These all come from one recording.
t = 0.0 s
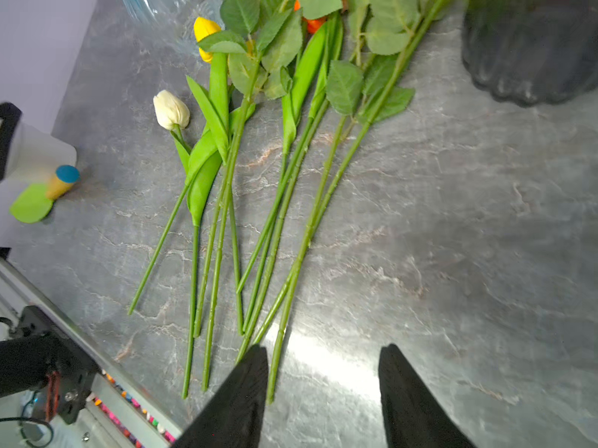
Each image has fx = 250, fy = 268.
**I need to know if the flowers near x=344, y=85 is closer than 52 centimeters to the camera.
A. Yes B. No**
A

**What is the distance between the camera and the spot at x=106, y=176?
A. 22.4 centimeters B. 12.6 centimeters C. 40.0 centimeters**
C

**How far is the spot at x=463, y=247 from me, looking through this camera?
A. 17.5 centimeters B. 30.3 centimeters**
A

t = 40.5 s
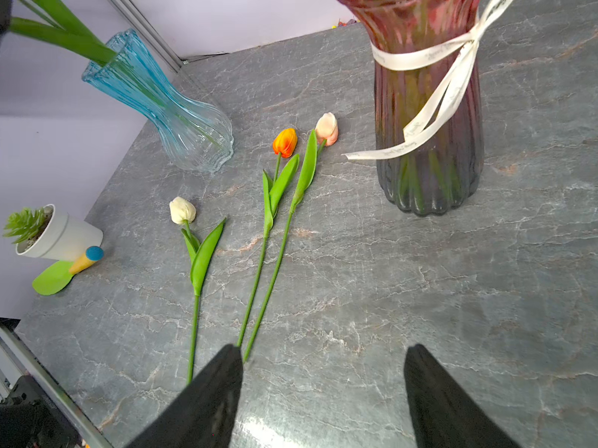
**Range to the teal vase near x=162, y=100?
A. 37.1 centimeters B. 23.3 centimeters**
A

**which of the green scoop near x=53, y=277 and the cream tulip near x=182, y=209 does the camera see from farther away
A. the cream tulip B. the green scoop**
B

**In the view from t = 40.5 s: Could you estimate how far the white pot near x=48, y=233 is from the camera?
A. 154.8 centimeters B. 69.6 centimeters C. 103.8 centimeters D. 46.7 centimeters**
D

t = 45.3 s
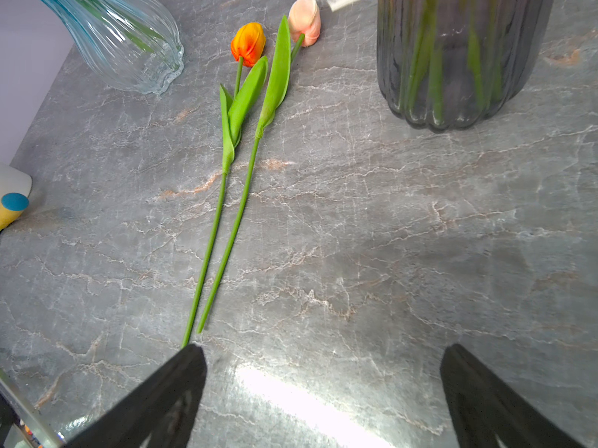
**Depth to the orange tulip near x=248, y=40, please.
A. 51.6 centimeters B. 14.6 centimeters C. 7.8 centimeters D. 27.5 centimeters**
D

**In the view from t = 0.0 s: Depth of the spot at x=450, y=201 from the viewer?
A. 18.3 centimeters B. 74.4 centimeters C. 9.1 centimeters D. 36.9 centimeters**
A

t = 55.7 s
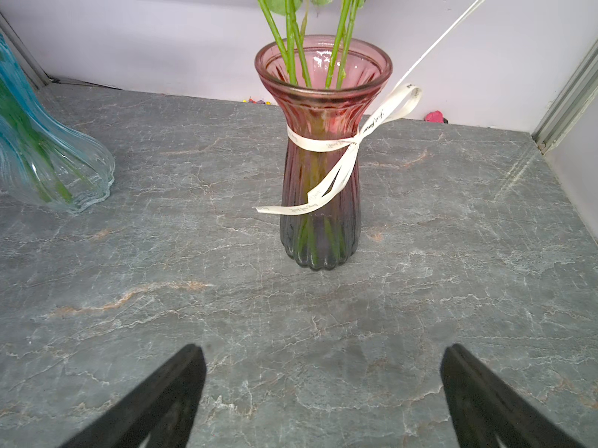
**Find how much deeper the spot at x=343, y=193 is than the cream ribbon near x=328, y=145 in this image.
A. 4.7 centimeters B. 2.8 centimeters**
A

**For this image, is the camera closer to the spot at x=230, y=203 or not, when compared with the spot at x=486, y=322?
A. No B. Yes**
A

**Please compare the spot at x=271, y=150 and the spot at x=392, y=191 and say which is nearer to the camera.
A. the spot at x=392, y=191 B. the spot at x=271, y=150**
A

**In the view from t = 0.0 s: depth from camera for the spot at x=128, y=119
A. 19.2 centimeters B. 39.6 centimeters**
B

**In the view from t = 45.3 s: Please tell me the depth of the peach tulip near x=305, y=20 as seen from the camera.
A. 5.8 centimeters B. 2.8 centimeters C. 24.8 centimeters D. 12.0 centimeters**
C

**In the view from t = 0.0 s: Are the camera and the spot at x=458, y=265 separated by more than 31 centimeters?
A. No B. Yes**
A

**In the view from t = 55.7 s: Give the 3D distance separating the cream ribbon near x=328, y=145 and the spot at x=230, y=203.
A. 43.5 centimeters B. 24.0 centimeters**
B

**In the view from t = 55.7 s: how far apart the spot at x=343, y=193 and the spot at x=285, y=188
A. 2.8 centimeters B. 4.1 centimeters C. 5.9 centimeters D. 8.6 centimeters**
C

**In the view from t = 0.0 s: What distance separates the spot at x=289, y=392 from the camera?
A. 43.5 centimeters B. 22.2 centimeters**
B

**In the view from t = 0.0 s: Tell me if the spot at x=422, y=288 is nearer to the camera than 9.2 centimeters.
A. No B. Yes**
A

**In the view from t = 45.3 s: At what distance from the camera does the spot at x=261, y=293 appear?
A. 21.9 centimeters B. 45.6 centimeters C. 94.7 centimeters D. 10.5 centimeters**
A

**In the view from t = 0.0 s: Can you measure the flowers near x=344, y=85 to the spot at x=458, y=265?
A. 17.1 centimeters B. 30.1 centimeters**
A

